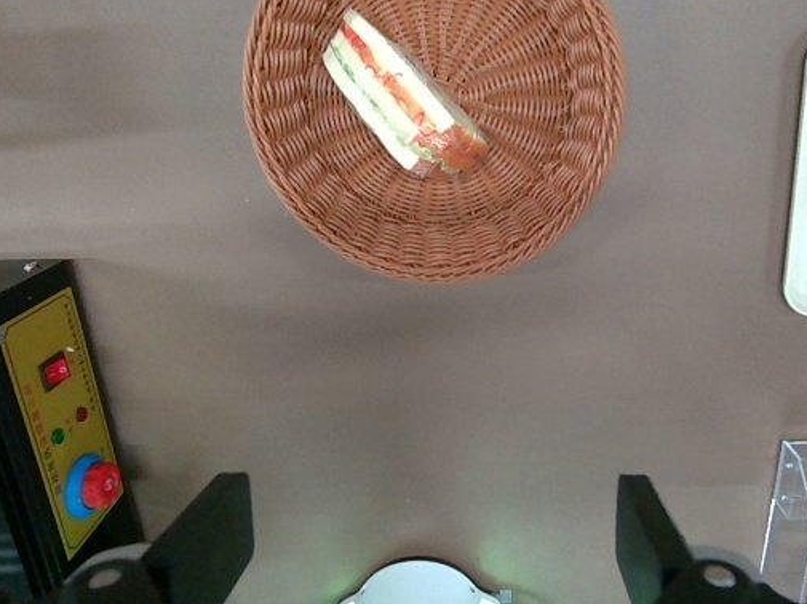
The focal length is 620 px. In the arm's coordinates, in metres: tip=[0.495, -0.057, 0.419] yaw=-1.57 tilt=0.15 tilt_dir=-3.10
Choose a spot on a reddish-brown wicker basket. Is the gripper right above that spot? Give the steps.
Reddish-brown wicker basket: pixel (291, 181)
Going straight down, the gripper lands at: (465, 200)
Offset right in the picture ~ -0.141 m
Offset up in the picture ~ 0.024 m
Picture right, in the arm's axes = (cos(yaw), sin(yaw)) = (cos(-1.57), sin(-1.57)) = (0.001, -1.000)
Picture up, in the arm's axes = (-sin(yaw), cos(yaw)) = (1.000, 0.001)
Move = offset right * picture right + offset up * picture up = -0.141 * (0.001, -1.000) + 0.024 * (1.000, 0.001) = (0.024, 0.141) m
Goal = tip + move = (0.495, -0.057) + (0.024, 0.141) = (0.519, 0.084) m
Distance to move = sqrt(0.024**2 + 0.141**2) = 0.143 m
Lined up (within 0.02 m)? 0.143 >= 0.02, so no
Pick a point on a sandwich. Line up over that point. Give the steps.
Sandwich: pixel (403, 99)
Going straight down, the gripper lands at: (465, 200)
Offset right in the picture ~ -0.040 m
Offset up in the picture ~ 0.089 m
Picture right, in the arm's axes = (cos(yaw), sin(yaw)) = (cos(-1.57), sin(-1.57)) = (0.001, -1.000)
Picture up, in the arm's axes = (-sin(yaw), cos(yaw)) = (1.000, 0.001)
Move = offset right * picture right + offset up * picture up = -0.040 * (0.001, -1.000) + 0.089 * (1.000, 0.001) = (0.089, 0.040) m
Goal = tip + move = (0.495, -0.057) + (0.089, 0.040) = (0.584, -0.017) m
Distance to move = sqrt(0.089**2 + 0.040**2) = 0.098 m
Lined up already (within 0.02 m)? 0.098 >= 0.02, so no
